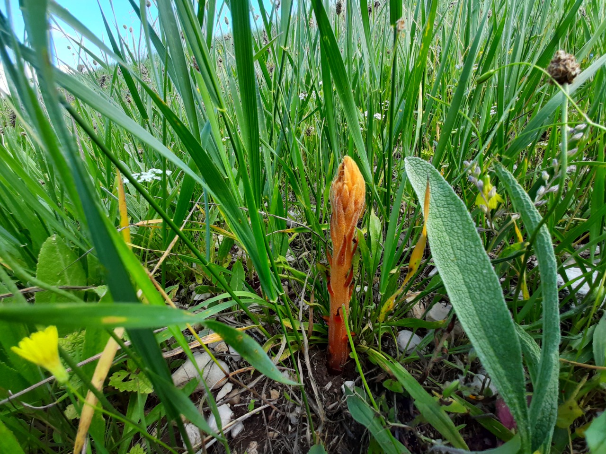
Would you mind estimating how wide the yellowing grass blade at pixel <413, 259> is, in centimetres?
0.7cm
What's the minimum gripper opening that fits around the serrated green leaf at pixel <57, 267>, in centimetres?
3.8cm
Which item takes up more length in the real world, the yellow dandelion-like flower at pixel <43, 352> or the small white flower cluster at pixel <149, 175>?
The small white flower cluster
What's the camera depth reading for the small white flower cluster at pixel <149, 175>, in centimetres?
42.4cm
